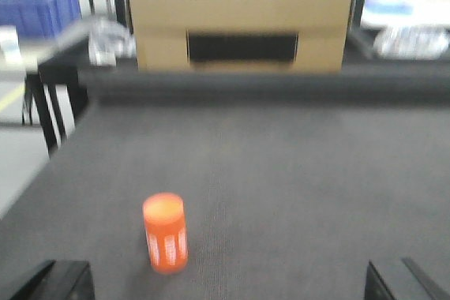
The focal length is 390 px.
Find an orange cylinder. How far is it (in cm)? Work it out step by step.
Pixel: (163, 208)
Edge pixels: (147, 235), (185, 231)
Size in pixels = √((185 - 147)² + (235 - 231)²) = 38 px
Physical size ≈ 4.4 cm
Depth = focal length · physical size / size in pixels = 390 · 4.4 / 38 = 45.2 cm
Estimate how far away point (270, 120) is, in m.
0.838
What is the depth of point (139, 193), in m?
0.605
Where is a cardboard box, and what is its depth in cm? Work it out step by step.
Pixel: (287, 35)
Edge pixels: (136, 36), (345, 36)
Size in pixels = 345 - 136 = 209 px
Physical size ≈ 46.4 cm
Depth = focal length · physical size / size in pixels = 390 · 46.4 / 209 = 86.6 cm
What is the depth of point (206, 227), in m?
0.533
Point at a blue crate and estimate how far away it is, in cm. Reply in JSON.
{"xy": [37, 19], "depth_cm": 141.3}
